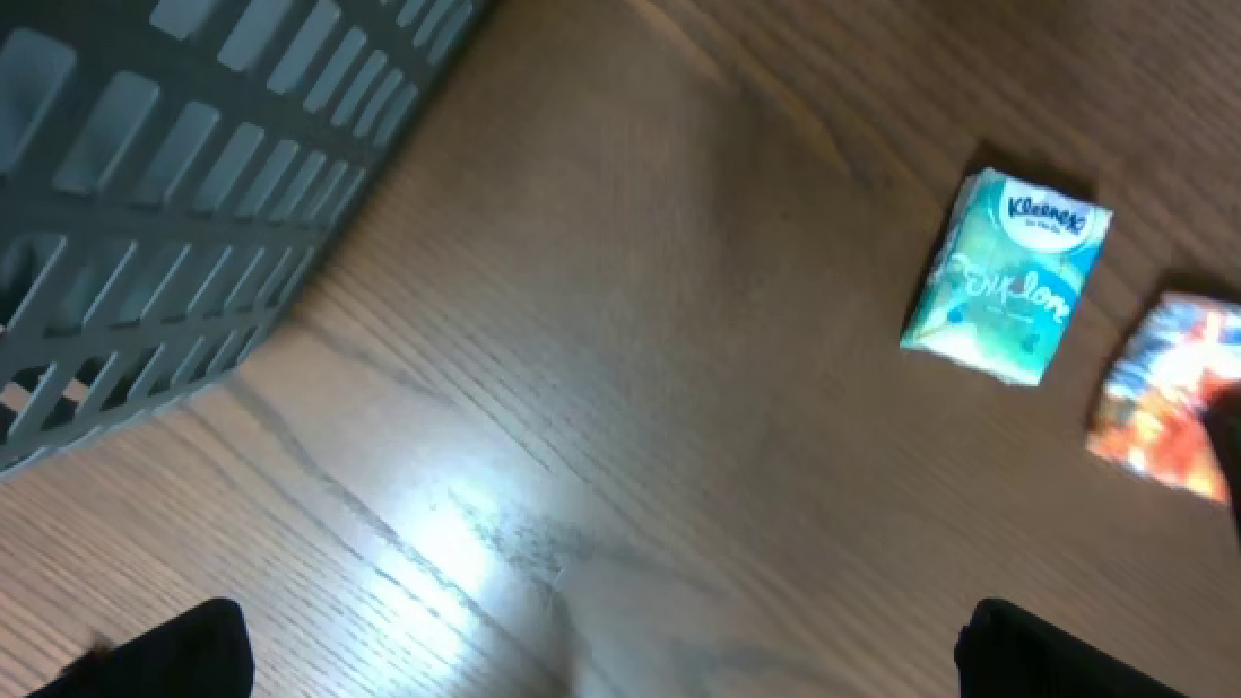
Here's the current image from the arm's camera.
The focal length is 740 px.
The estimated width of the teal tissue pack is 2.1 in.
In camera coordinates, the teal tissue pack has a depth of 11.0 in.
